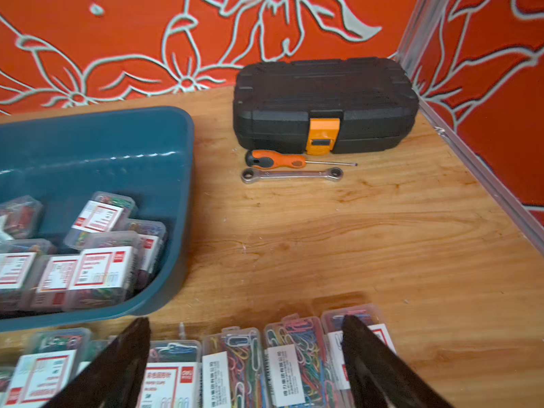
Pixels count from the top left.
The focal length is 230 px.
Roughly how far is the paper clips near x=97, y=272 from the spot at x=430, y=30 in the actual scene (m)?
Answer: Around 0.651 m, point to point.
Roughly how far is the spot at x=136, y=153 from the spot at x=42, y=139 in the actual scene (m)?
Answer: Around 0.129 m, point to point.
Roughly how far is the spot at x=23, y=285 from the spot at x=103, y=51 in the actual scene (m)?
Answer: Around 0.394 m, point to point.
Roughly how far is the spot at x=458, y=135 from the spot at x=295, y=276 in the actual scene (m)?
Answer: Around 0.410 m, point to point.
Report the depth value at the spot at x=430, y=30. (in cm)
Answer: Approximately 46.9 cm.
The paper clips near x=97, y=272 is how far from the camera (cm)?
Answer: Its depth is about 19.0 cm.
